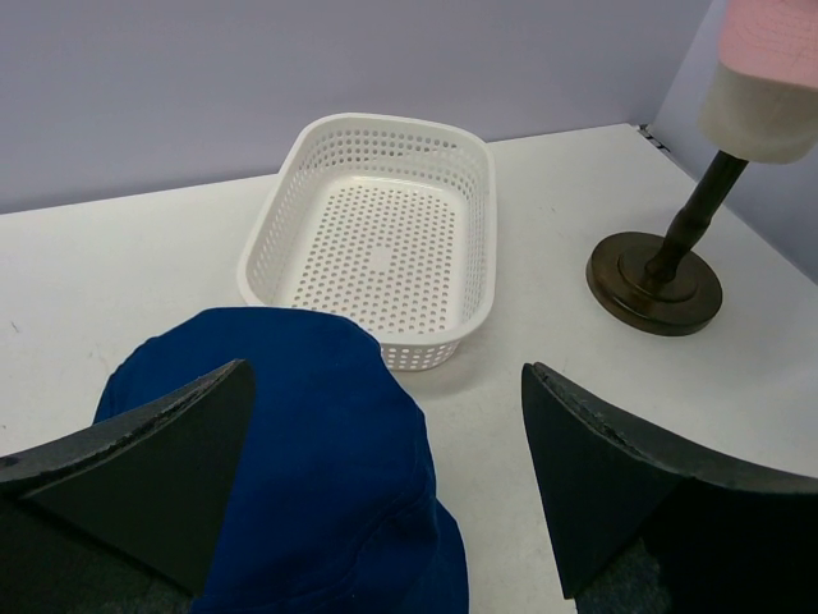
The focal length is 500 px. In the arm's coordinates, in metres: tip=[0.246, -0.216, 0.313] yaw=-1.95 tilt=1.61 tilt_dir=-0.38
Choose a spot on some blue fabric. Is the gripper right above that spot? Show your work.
Blue fabric: at (336, 525)
Spot straight below the gripper: (378, 472)
Gap right in the image ≈ -0.014 m
Gap up in the image ≈ -0.022 m
Image right, in the arm's axes = (cos(yaw), sin(yaw)) = (cos(-1.95), sin(-1.95)) = (-0.370, -0.929)
Image up, in the arm's axes = (-sin(yaw), cos(yaw)) = (0.929, -0.370)
Move = gap right × image right + gap up × image up = -0.014 × (-0.370, -0.929) + (-0.022) × (0.929, -0.370) = (-0.015, 0.021) m
Goal = tip + move = (0.246, -0.216) + (-0.015, 0.021) = (0.231, -0.195) m
Length of the move = √((-0.015)² + 0.021²) = 0.026 m
Lined up (within 0.02 m)? 0.026 ≥ 0.02, so no
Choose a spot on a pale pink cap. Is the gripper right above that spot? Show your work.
Pale pink cap: at (768, 35)
Spot straight below the gripper: (378, 472)
Gap right in the image ≈ 0.221 m
Gap up in the image ≈ 0.244 m
Image right, in the arm's axes = (cos(yaw), sin(yaw)) = (cos(-1.95), sin(-1.95)) = (-0.370, -0.929)
Image up, in the arm's axes = (-sin(yaw), cos(yaw)) = (0.929, -0.370)
Move = gap right × image right + gap up × image up = 0.221 × (-0.370, -0.929) + 0.244 × (0.929, -0.370) = (0.145, -0.296) m
Goal = tip + move = (0.246, -0.216) + (0.145, -0.296) = (0.391, -0.512) m
Length of the move = √(0.145² + (-0.296)²) = 0.330 m
Lined up (within 0.02 m)? 0.330 ≥ 0.02, so no
